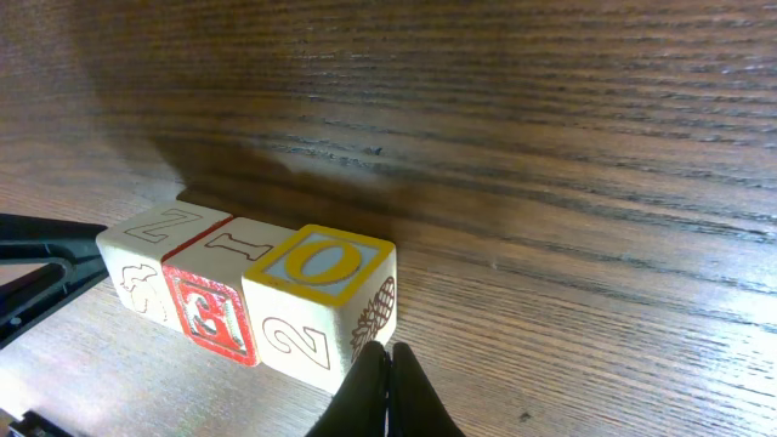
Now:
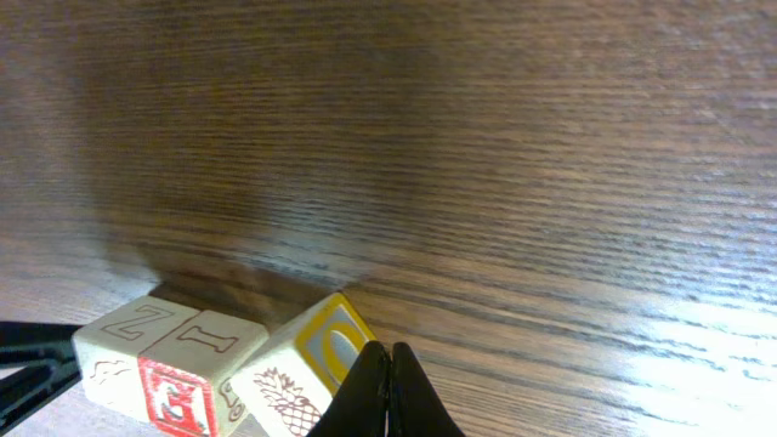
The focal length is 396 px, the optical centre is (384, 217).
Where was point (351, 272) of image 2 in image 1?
[413, 156]
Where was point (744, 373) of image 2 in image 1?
out of view
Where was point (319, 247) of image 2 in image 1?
[370, 123]
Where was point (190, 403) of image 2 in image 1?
[222, 316]
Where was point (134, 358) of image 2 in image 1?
[157, 262]
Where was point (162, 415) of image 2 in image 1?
[196, 329]
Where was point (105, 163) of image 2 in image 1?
[110, 36]
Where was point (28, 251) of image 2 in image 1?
[57, 155]
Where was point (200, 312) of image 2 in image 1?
[232, 217]
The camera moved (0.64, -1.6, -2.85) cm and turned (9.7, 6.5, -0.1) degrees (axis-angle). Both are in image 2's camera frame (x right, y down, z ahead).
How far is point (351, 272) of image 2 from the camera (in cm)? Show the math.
Match in image 1: (413, 156)
Lens distortion: small
Corrected for the turn = (413, 156) rotated by (-9.7, -6.5, 0.1) degrees = (368, 224)
Disparity in y = 224 - 272 = -48 px
Pixels from centre = 224 - 217 = 7 px
Depth = (focal length × move down - pixels from centre × move ahead) / disparity = (396 × (-1.6) - 7 × (-2.85)) / (-48) = (-633.6 - (-19.95)) / (-48) = -613.65 / (-48) = 12.8 cm
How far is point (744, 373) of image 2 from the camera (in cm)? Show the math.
Match in image 1: out of view, so can't triangulate
Estimated depth ≈ 9.6 cm
